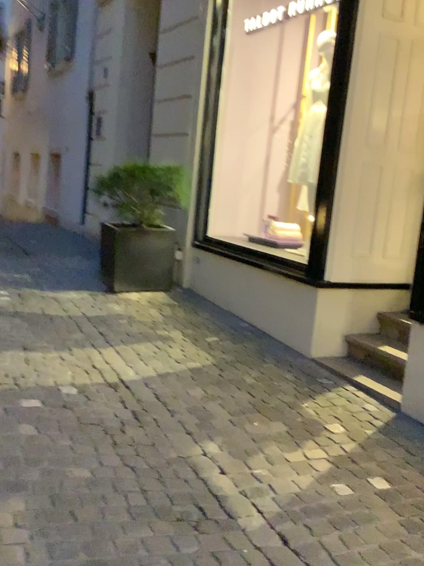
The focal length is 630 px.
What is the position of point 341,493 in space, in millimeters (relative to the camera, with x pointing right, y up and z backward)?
(554, -898, -2750)

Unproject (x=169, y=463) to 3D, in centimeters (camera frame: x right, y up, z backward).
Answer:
(-19, -80, -283)

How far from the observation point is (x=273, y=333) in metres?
4.75

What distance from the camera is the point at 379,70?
4.34 metres

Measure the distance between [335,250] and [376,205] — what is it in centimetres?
48

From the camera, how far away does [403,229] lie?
4776 millimetres

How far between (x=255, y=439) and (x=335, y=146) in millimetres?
2150

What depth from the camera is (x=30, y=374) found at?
3565 mm

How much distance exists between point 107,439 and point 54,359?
107 cm

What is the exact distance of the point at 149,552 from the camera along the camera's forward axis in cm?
218

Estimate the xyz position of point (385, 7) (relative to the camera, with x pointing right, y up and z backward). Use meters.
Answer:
(1.21, 1.91, -4.28)

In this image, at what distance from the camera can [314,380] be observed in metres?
4.03

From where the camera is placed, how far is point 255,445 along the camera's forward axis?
311 cm

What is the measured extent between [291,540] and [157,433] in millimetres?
934

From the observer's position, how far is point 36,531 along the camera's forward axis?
2.16m

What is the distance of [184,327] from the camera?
5.00 meters

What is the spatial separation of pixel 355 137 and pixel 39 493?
3.13 metres

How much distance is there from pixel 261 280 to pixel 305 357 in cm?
76
